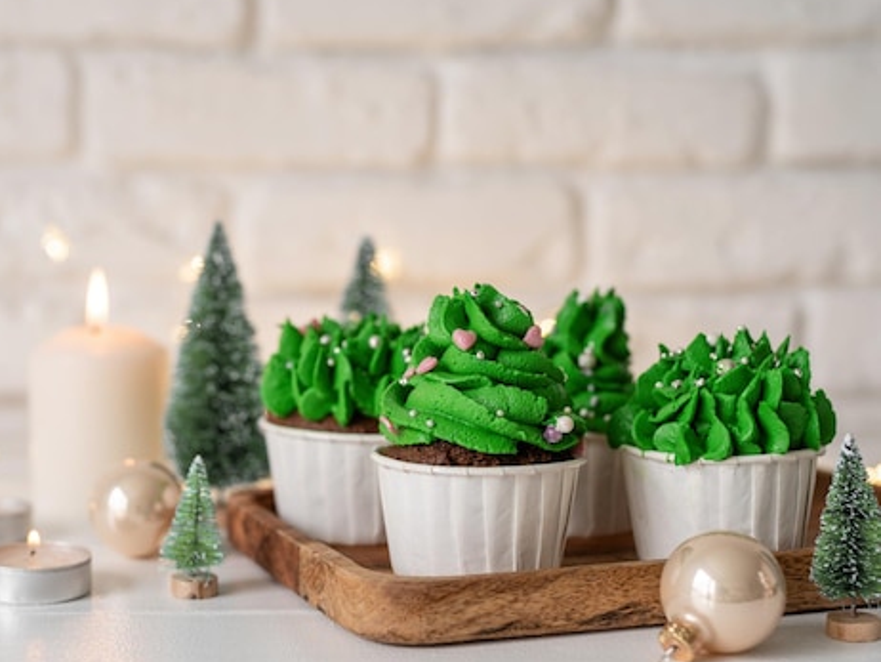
how big is the green frosting cupcake at (725,401) lengthwise
A) 115mm
B) 71mm
Answer:
B)
Give me the direct distance from the gold ornament ball at (719,596) to the white pillar candle at (90,409).
A) 306mm
B) 557mm
Answer:
A)
Width of the gold ornament ball at (719,596) please.
A) 6mm
B) 38mm
C) 11mm
D) 20mm
Answer:
B)
